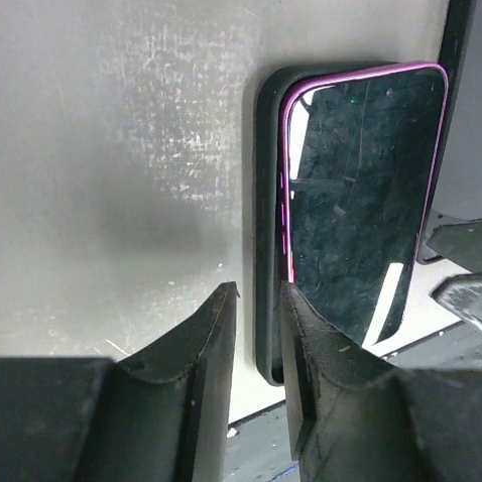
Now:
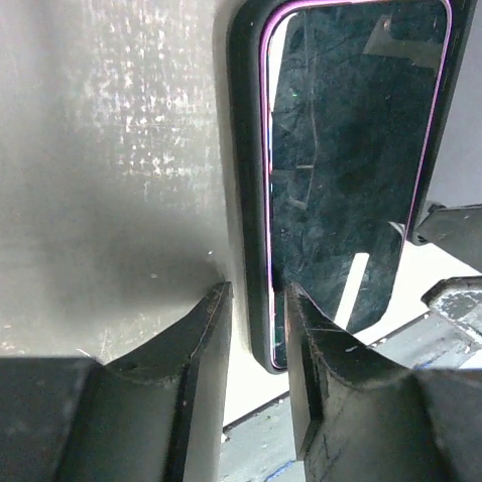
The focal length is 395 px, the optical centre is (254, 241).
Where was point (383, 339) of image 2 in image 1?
[394, 352]
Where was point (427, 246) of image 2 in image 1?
[435, 264]
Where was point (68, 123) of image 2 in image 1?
[104, 161]
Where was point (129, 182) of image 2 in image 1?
[151, 205]
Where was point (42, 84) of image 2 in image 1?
[86, 133]
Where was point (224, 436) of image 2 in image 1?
[234, 430]
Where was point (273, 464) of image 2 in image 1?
[282, 463]
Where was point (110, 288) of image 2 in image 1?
[134, 291]
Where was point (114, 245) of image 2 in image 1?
[138, 256]
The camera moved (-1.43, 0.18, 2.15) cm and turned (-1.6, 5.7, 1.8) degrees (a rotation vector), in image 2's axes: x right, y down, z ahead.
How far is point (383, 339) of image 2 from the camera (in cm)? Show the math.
In image 1: (394, 352)
Lens distortion: small
With the camera's turn undone = (394, 352) rotated by (1.6, -5.7, -1.8) degrees = (353, 333)
Disparity in x = 353 − 383 = -30 px
Pixels from centre = 353 − 254 = 99 px
Depth = (focal length × move right − pixels from centre × move ahead) ÷ disparity = (395 × (-1.43) − 99 × 2.15) ÷ (-30) = (-564.85 − 212.85) ÷ (-30) = -777.7 ÷ (-30) = 25.9 cm
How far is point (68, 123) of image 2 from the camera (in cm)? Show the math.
In image 1: (104, 161)
Lens distortion: small
With the camera's turn undone = (104, 161) rotated by (1.6, -5.7, -1.8) degrees = (53, 151)
Disparity in y = 151 − 123 = 28 px
Pixels from centre = 151 − 241 = -90 px
Depth = (focal length × move down − pixels from centre × move ahead) ÷ disparity = (395 × 0.18 − (-90) × 2.15) ÷ 28 = (71.1 − (-193.5)) ÷ 28 = 264.6 ÷ 28 = 9.5 cm
